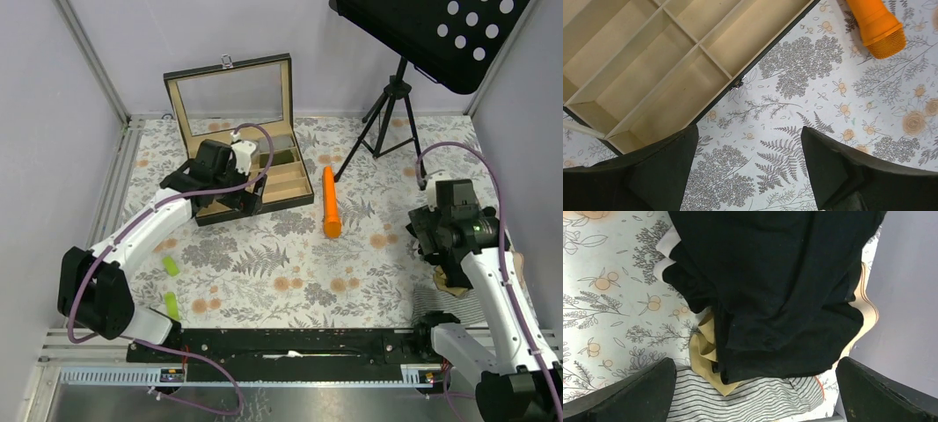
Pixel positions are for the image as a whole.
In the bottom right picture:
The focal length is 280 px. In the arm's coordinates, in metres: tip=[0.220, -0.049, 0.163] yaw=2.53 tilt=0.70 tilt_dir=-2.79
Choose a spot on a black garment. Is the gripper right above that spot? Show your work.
Black garment: pixel (772, 265)
Going straight down, the gripper lands at: (693, 305)
Error right in the picture ≈ 0.065 m
Error up in the picture ≈ 0.037 m
Picture right, in the arm's axes = (cos(yaw), sin(yaw)) = (cos(2.53), sin(2.53)) = (-0.819, 0.574)
Picture up, in the arm's axes = (-sin(yaw), cos(yaw)) = (-0.574, -0.819)
Move = error right × picture right + error up × picture up = 0.065 × (-0.819, 0.574) + 0.037 × (-0.574, -0.819) = (-0.074, 0.007) m
Target = tip + move = (0.220, -0.049) + (-0.074, 0.007) = (0.146, -0.042) m
Length of the move = √((-0.074)² + 0.007²) = 0.074 m
Lined up (within 0.02 m)? 0.074 ≥ 0.02, so no
